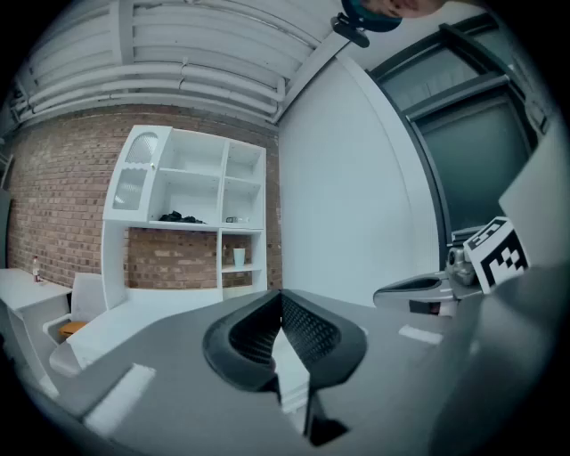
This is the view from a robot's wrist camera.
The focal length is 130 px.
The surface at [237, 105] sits 103.7 centimetres from the camera.
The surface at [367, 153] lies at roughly 65.5 centimetres from the camera.
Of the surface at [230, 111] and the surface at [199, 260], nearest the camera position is the surface at [199, 260].
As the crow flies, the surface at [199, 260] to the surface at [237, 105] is 147.8 centimetres.
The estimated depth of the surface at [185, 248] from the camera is 86.3 centimetres.
